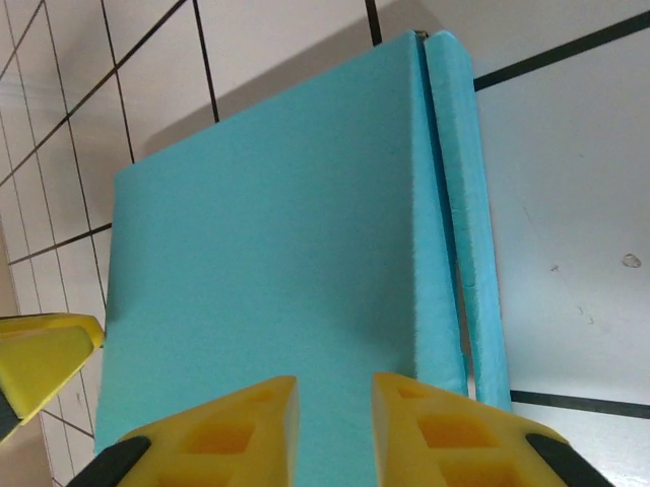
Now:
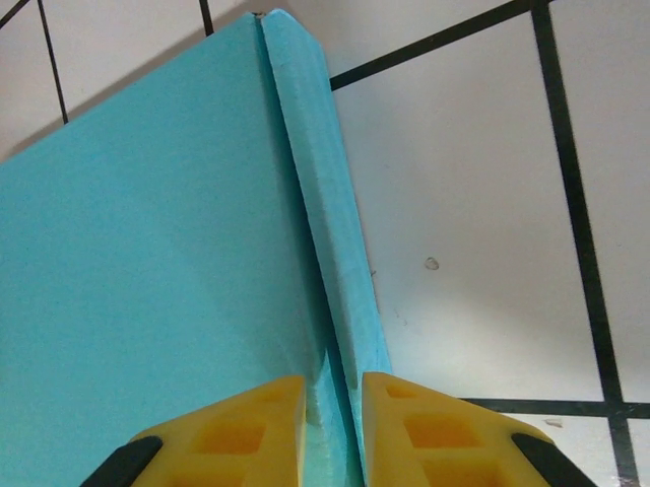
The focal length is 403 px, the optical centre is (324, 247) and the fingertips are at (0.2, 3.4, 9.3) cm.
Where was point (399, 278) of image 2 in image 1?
[589, 274]
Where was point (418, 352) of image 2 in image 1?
[603, 353]
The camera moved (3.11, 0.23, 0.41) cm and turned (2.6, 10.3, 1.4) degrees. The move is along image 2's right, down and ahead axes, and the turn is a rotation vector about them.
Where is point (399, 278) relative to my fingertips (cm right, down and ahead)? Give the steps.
In image 1: (589, 274)
Lens distortion: small
Without the rotation = (589, 274) rotated by (-2.6, -10.3, -1.4) degrees = (497, 284)
Shift in x = 497 - 399 = 98 px
Pixels from centre = 497 - 324 = 173 px
Depth = (focal length · move right - pixels from centre · move ahead) / shift = (403 · 3.11 - 173 · 0.41) / 98 = (1253.33 - 70.93) / 98 = 1182.4 / 98 = 12.1 cm
Right of the camera = (x - centre x) · depth / focal length = (399 - 324) · 12.1 / 403 = 2.3 cm
Down from the camera = (y - centre y) · depth / focal length = (278 - 247) · 12.1 / 403 = 0.9 cm
From the fingertips = (right, down, depth) - fingertips = (2.3, 0.9, 12.1) - (0.2, 3.4, 9.3) = (2.1, -2.5, 2.8) cm
Would the fingertips close on that exact spot? no
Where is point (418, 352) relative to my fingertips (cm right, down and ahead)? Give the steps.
In image 1: (603, 353)
Lens distortion: small
Without the rotation = (603, 353) rotated by (-2.6, -10.3, -1.4) degrees = (512, 356)
Shift in x = 512 - 418 = 94 px
Pixels from centre = 512 - 324 = 188 px
Depth = (focal length · move right - pixels from centre · move ahead) / shift = (403 · 3.11 - 188 · 0.41) / 94 = (1253.33 - 77.08) / 94 = 1176.25 / 94 = 12.5 cm
Right of the camera = (x - centre x) · depth / focal length = (418 - 324) · 12.5 / 403 = 2.9 cm
Down from the camera = (y - centre y) · depth / focal length = (352 - 247) · 12.5 / 403 = 3.3 cm
From the fingertips = (right, down, depth) - fingertips = (2.9, 3.3, 12.5) - (0.2, 3.4, 9.3) = (2.7, -0.1, 3.2) cm
Would the fingertips close on that exact spot? no
